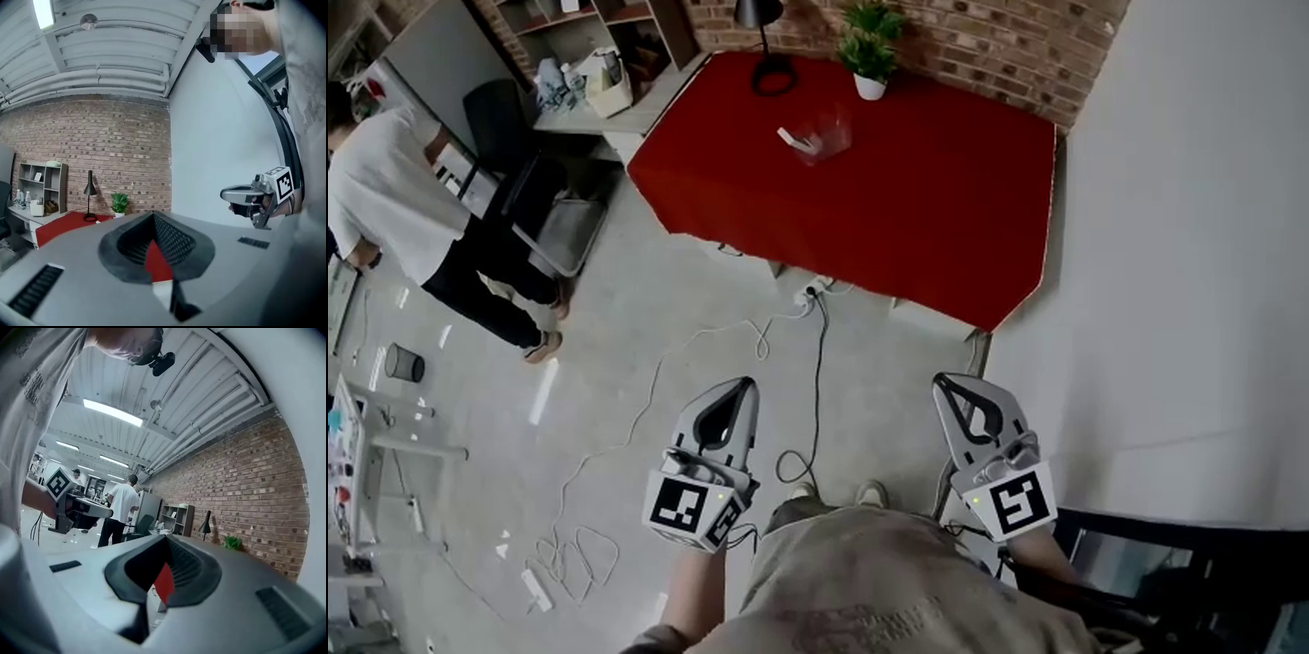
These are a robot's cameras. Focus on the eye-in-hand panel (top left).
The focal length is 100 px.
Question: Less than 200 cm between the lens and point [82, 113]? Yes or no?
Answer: Yes

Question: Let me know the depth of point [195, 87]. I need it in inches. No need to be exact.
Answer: 37 in

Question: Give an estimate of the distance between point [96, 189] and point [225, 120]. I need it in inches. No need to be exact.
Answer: 58 in

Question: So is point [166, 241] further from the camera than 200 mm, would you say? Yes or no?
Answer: No

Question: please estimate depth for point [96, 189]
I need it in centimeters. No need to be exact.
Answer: 99 cm

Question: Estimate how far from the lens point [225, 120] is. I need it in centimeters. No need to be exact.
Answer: 63 cm

